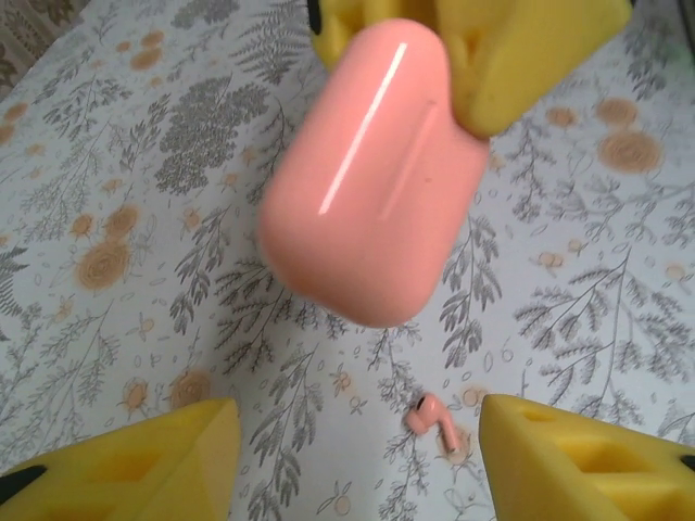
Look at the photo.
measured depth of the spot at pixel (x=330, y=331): 26.7 cm
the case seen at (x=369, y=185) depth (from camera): 7.5 cm
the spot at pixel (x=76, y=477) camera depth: 6.3 cm
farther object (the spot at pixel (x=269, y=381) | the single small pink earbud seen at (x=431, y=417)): the spot at pixel (x=269, y=381)
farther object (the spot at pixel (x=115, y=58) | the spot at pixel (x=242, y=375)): the spot at pixel (x=115, y=58)
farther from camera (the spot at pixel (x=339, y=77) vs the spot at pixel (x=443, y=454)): the spot at pixel (x=443, y=454)
